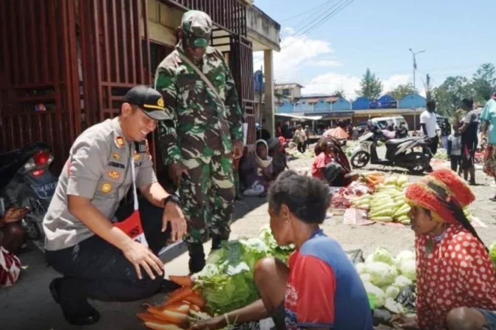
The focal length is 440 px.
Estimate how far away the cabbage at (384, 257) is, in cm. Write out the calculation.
Edges: (372, 253), (393, 258)
True span ≈ 17.2 cm
Span in the image = √((393 − 372)² + (258 − 253)²) = 22 px
Distance from the camera = focal length × true span / span in the image = 440 × 17.2 / 22 = 344.0 cm
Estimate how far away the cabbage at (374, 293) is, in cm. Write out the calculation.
Edges: (370, 282), (378, 307)
True span ≈ 18.7 cm
Span in the image = √((378 − 370)² + (307 − 282)²) = 26 px
Distance from the camera = focal length × true span / span in the image = 440 × 18.7 / 26 = 316.5 cm
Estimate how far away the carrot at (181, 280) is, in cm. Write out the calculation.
Edges: (169, 279), (191, 279)
True span ≈ 15.1 cm
Span in the image = 191 − 169 = 22 px
Distance from the camera = focal length × true span / span in the image = 440 × 15.1 / 22 = 302.0 cm
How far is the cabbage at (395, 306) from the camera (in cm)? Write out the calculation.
Edges: (385, 299), (404, 312)
True span ≈ 15.4 cm
Span in the image = √((404 − 385)² + (312 − 299)²) = 23 px
Distance from the camera = focal length × true span / span in the image = 440 × 15.4 / 23 = 294.6 cm
